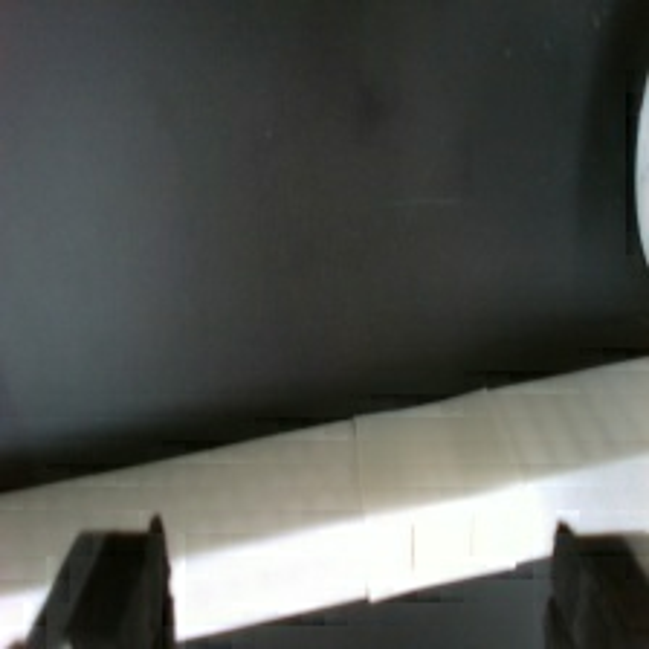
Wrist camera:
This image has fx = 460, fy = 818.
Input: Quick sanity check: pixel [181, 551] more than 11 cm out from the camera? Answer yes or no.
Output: Yes.
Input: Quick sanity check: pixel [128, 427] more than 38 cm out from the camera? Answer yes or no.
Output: No.
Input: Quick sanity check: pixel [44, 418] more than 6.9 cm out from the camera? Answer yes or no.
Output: Yes.
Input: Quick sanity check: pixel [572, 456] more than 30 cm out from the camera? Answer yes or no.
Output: No.
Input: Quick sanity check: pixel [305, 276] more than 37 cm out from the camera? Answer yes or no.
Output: No.
